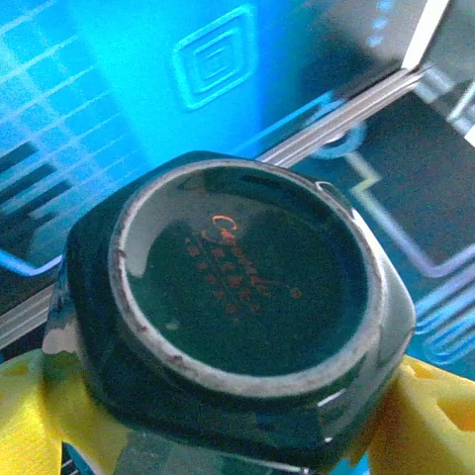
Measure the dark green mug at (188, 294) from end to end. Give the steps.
True size ≈ 6.9 cm
Edges: (63, 262), (404, 349)
Size in pixels = √((404 − 63)² + (349 − 262)²) = 352 px
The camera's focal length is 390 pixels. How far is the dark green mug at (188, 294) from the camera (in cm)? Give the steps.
Depth = focal length × true size / size in pixels = 390 × 6.9 / 352 = 7.6 cm
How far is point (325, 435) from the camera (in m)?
0.065
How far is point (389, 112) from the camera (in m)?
0.750
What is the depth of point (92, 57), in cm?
38.3
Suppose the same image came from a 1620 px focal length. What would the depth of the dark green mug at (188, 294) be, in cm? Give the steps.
Depth = focal length × true size / size in pixels = 1620 × 6.9 / 352 = 31.8 cm
